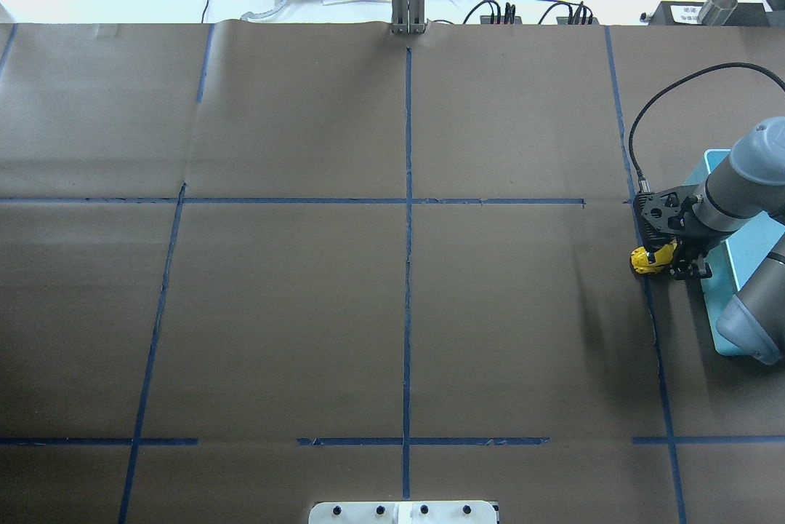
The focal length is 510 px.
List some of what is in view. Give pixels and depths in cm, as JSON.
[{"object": "aluminium frame post", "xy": [408, 17], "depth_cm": 99.2}]
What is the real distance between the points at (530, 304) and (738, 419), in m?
0.352
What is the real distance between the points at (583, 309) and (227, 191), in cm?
64.3
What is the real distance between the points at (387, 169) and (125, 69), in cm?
55.9
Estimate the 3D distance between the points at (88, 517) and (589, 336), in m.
0.781
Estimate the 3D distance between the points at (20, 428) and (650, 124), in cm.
116.6
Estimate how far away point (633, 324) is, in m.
0.822
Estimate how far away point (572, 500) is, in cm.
73.2
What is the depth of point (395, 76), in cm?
98.9
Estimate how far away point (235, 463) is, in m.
0.741
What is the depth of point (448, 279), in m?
0.850
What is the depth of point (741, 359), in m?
0.799
